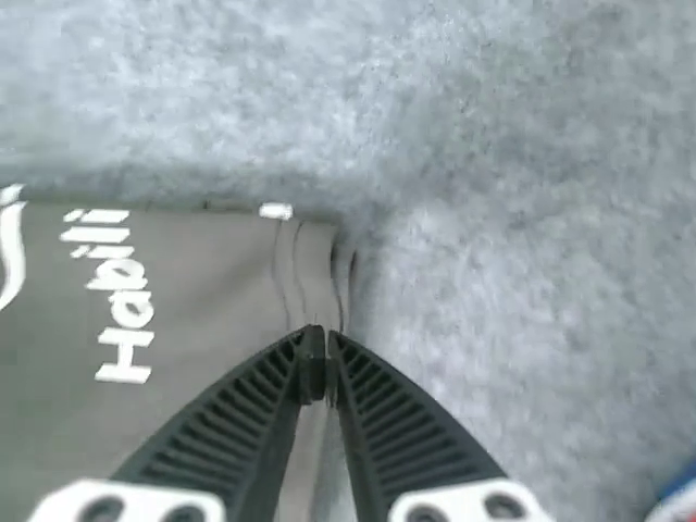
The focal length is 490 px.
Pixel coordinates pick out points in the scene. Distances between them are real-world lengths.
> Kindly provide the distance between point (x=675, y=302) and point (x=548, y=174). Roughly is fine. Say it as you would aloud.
seven centimetres
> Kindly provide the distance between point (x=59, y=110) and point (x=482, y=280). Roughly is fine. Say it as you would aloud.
sixteen centimetres
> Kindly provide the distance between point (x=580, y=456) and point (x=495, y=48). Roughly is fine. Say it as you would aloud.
sixteen centimetres
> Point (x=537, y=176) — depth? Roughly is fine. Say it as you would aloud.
seventeen centimetres
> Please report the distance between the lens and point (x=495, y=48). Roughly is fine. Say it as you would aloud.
sixteen centimetres
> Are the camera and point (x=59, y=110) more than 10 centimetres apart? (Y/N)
Y
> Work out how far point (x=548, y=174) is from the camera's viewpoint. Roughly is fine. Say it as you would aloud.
seventeen centimetres
